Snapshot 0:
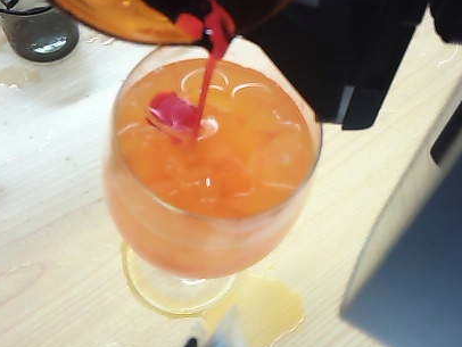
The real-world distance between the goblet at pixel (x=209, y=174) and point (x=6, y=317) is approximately 8.5 in.
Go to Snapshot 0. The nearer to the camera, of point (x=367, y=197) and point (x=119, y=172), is point (x=119, y=172).
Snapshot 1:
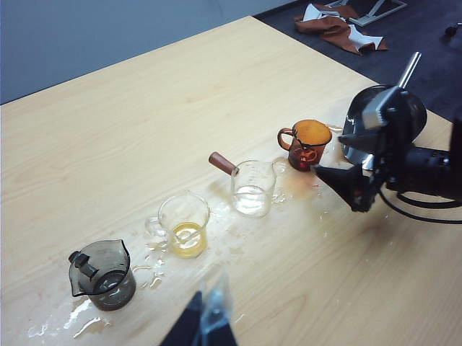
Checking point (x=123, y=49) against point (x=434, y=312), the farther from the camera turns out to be point (x=123, y=49).
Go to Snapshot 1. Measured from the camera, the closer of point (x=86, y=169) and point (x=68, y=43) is point (x=86, y=169).
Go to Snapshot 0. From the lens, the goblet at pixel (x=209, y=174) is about 6.4 in away.
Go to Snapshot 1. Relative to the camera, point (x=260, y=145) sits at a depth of 21.7 in.
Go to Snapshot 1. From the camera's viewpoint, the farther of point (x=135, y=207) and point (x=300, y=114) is point (x=300, y=114).
